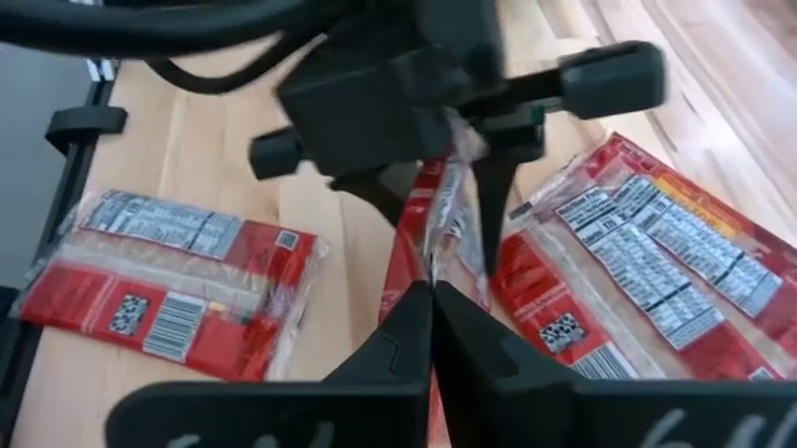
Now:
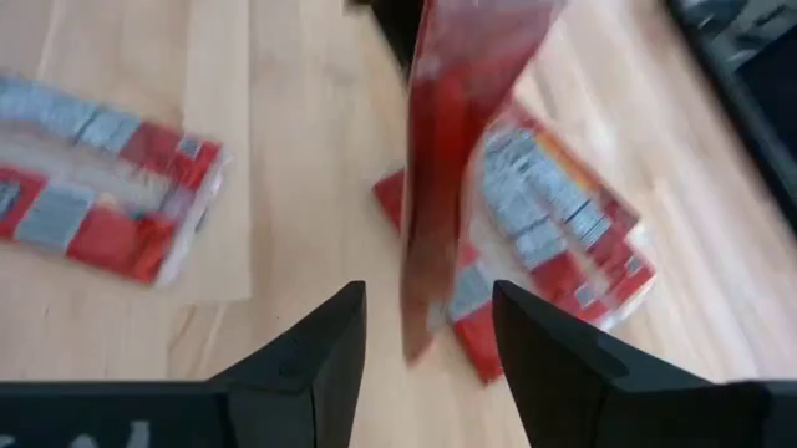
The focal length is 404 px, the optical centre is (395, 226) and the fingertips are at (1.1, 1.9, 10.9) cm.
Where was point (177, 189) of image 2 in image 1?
[278, 288]
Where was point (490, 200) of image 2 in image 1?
[607, 266]
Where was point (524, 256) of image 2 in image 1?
[668, 332]
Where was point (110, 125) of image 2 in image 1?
[217, 231]
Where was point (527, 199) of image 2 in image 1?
[659, 261]
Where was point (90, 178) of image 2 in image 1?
[202, 287]
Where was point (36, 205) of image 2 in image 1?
[159, 320]
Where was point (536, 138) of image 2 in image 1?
[657, 183]
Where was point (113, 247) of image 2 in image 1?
[224, 353]
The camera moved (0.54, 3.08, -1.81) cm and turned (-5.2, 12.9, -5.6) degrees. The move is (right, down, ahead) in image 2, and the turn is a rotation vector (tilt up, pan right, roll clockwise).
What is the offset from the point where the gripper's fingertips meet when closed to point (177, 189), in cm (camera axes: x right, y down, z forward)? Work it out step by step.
Match in image 1: (278, 288)
Lens distortion: small
Corrected for the turn = (278, 288) rotated by (5.2, -12.9, 5.6) degrees = (168, 238)
Shift in y = 238 - 189 = 49 px
Pixels from centre = 238 - 226 = 12 px
Depth = (focal length * move down - pixels from centre * move ahead) / shift = (404 * 3.08 - 12 * (-1.81)) / 49 = (1244.32 - (-21.72)) / 49 = 1266.04 / 49 = 25.8 cm
Right of the camera = (x - centre x) * depth / focal length = (177 - 395) * 25.8 / 404 = -13.9 cm
Down from the camera = (y - centre y) * depth / focal length = (189 - 226) * 25.8 / 404 = -2.4 cm
Offset = (right, down, depth) - fingertips = (-13.9, -2.4, 25.8) - (1.1, 1.9, 10.9) = (-15.0, -4.3, 14.9) cm
If I closed now, would that point be between the fingertips? no
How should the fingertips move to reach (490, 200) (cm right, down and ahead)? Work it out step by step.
Match in image 1: (607, 266)
Lens distortion: small
Corrected for the turn = (607, 266) rotated by (5.2, -12.9, 5.6) degrees = (498, 242)
Shift in y = 242 - 200 = 42 px
Pixels from centre = 242 - 226 = 16 px
Depth = (focal length * move down - pixels from centre * move ahead) / shift = (404 * 3.08 - 16 * (-1.81)) / 42 = (1244.32 - (-28.96)) / 42 = 1273.28 / 42 = 30.3 cm
Right of the camera = (x - centre x) * depth / focal length = (490 - 395) * 30.3 / 404 = 7.1 cm
Down from the camera = (y - centre y) * depth / focal length = (200 - 226) * 30.3 / 404 = -2.0 cm
Offset = (right, down, depth) - fingertips = (7.1, -2.0, 30.3) - (1.1, 1.9, 10.9) = (6.0, -3.9, 19.4) cm
If I closed now, would that point be between the fingertips? no
